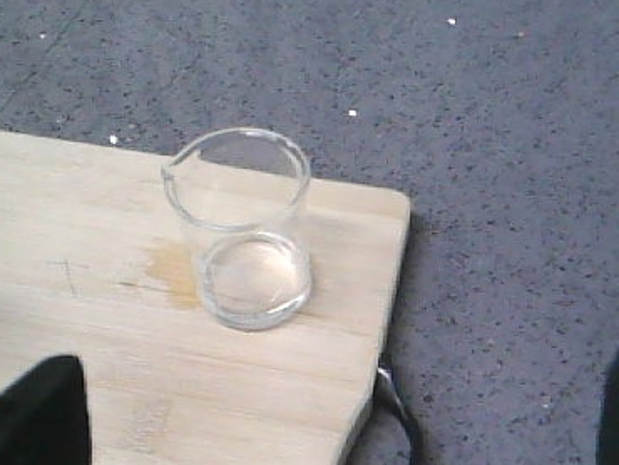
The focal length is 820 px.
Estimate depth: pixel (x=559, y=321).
32.6 centimeters

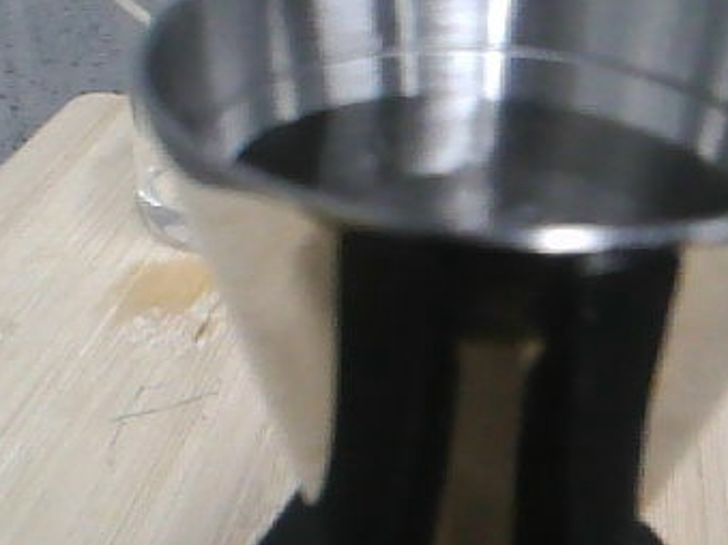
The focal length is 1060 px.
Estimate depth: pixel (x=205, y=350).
22.6 centimeters

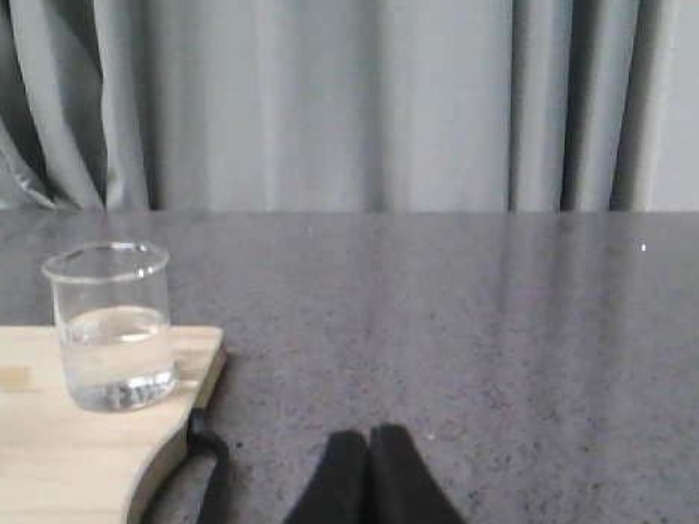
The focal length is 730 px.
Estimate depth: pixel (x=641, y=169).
69.3 centimeters

